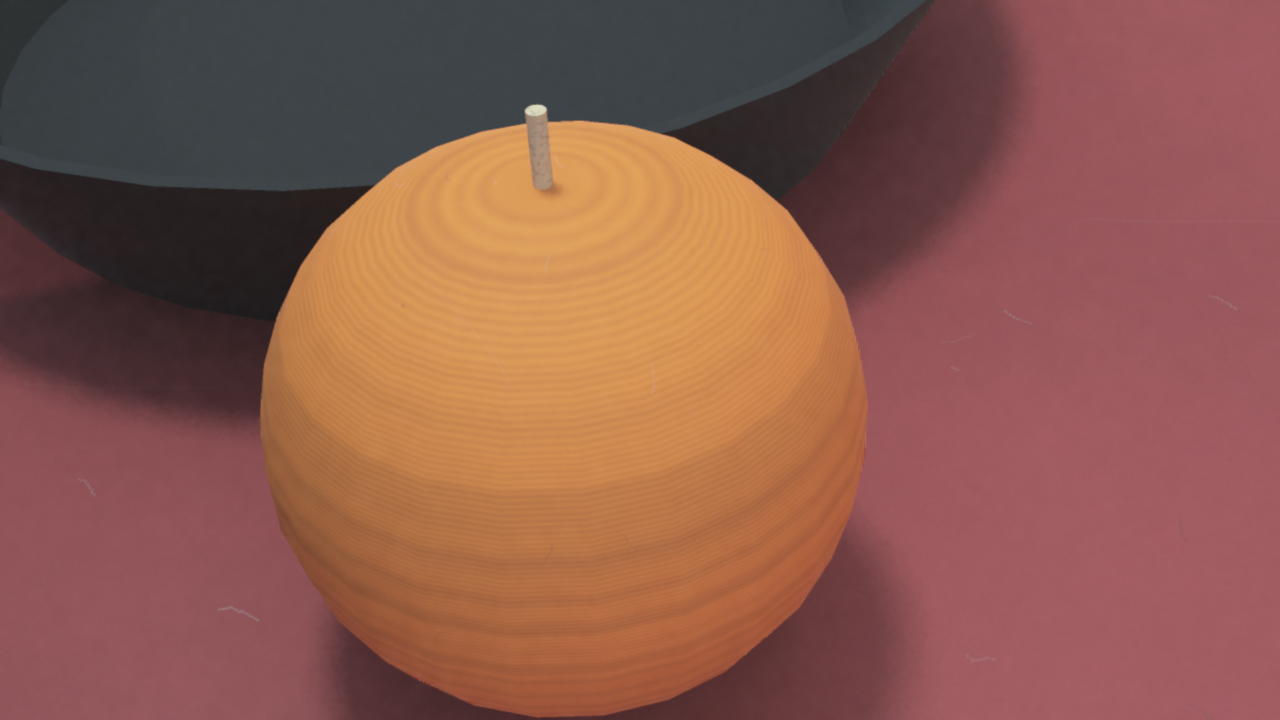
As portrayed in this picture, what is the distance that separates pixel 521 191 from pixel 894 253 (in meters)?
0.126

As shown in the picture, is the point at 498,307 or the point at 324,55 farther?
the point at 324,55

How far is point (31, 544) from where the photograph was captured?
262 mm

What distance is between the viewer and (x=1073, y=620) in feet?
0.789

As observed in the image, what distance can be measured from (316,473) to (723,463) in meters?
0.048

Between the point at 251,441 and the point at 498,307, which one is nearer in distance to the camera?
the point at 498,307

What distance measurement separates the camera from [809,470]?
0.652 feet

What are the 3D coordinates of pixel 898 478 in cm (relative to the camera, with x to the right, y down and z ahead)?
(4.1, 1.9, 26.5)

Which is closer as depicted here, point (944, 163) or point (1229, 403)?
point (1229, 403)

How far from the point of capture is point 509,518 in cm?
18.6

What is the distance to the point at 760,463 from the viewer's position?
19.3cm

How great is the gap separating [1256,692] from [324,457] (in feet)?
0.426

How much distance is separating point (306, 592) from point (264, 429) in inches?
1.85

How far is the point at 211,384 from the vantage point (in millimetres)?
290

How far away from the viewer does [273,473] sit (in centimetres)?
20.8

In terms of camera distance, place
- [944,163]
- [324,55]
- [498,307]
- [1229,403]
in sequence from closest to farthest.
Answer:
[498,307] → [1229,403] → [944,163] → [324,55]

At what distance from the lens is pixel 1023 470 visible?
0.265 meters

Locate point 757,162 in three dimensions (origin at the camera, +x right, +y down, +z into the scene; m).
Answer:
(0.021, -0.035, 0.293)

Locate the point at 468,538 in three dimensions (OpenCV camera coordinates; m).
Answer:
(-0.019, 0.020, 0.188)

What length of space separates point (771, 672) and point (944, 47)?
0.181 metres

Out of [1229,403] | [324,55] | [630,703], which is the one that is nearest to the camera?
[630,703]

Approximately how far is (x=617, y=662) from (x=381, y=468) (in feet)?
0.118

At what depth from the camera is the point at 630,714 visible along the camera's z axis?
231 millimetres
